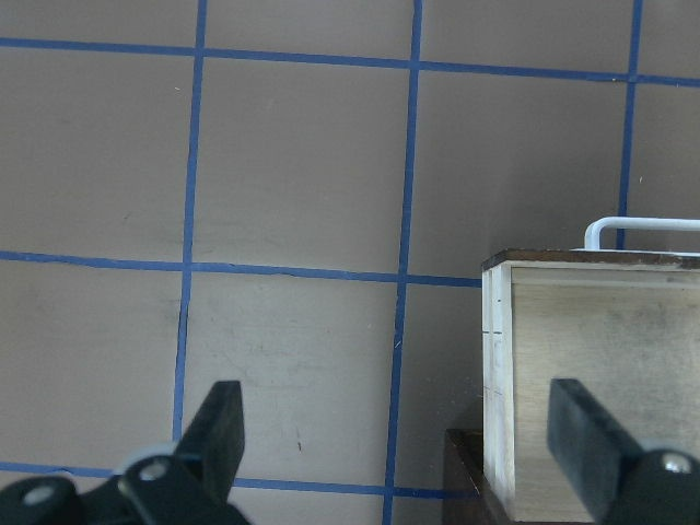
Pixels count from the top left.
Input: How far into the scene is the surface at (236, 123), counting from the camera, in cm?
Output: 57
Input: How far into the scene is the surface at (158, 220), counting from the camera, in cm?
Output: 57
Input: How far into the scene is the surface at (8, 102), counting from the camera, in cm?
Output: 56
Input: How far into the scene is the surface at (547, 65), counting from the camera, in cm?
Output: 57
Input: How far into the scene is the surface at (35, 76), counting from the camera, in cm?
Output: 56
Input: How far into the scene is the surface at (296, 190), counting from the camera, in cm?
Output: 57
